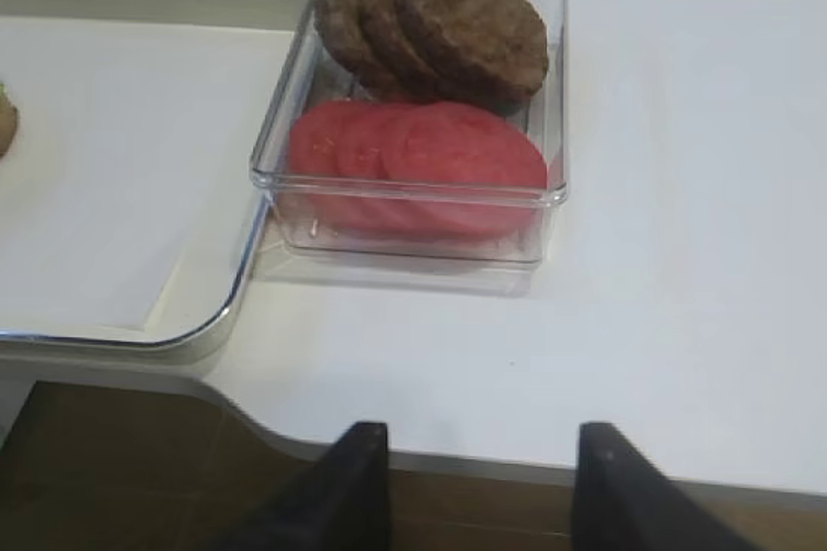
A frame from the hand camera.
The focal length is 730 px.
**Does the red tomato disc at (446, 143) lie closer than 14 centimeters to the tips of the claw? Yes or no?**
No.

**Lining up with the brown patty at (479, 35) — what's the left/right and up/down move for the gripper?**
0.1 centimeters to the left; 6.7 centimeters up.

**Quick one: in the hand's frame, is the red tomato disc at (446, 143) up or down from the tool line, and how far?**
2.2 centimeters up.

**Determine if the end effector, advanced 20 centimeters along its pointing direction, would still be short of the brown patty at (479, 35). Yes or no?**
Yes.

